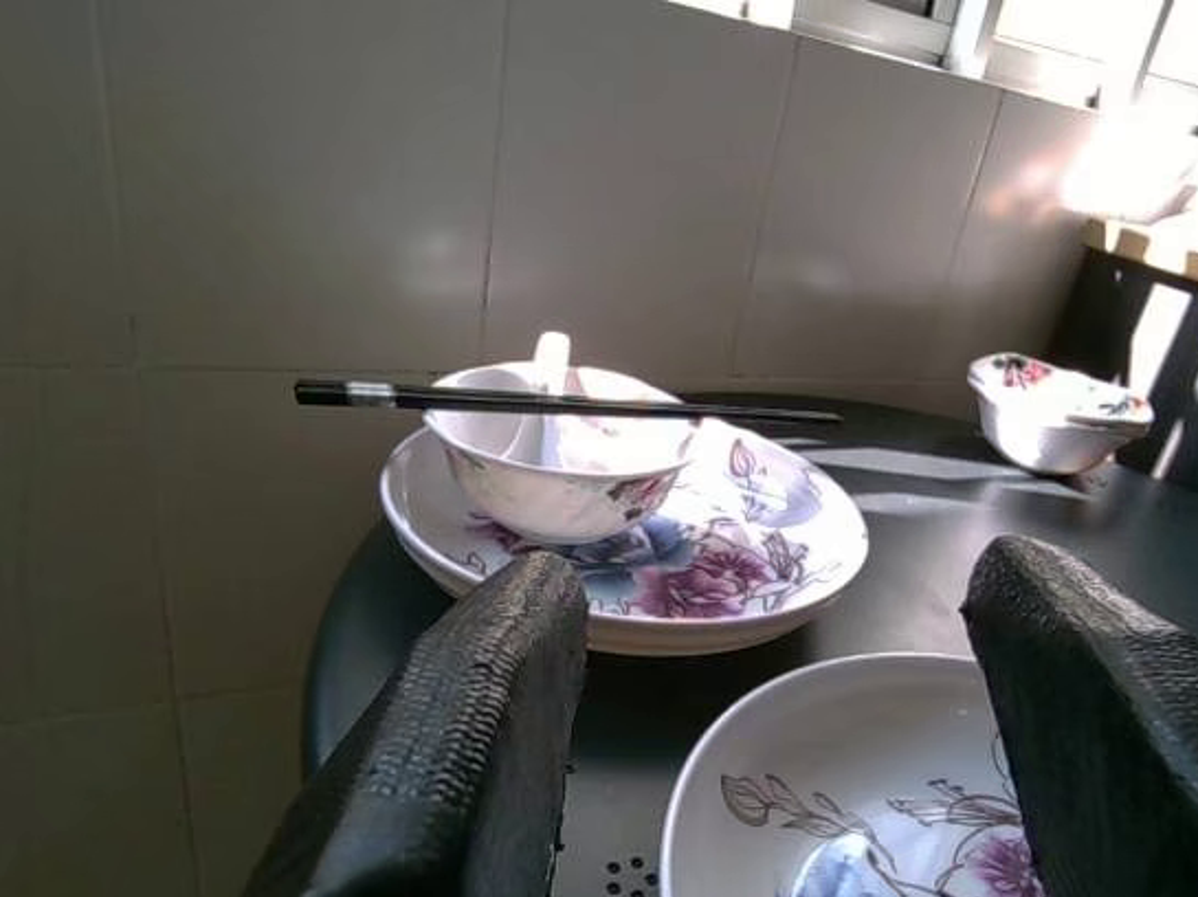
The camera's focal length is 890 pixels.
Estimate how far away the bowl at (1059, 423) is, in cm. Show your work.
Actual span ≈ 10.4 cm
Endpoints: (977, 397), (1123, 444)
Apparent span = sqrt((1123 - 977)^2 + (444 - 397)^2) = 153 px
Depth = focal length * actual span / apparent span = 890 * 10.4 / 153 = 60.5 cm
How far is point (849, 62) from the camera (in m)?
0.593
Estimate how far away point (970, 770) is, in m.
0.294
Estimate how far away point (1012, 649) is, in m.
0.089
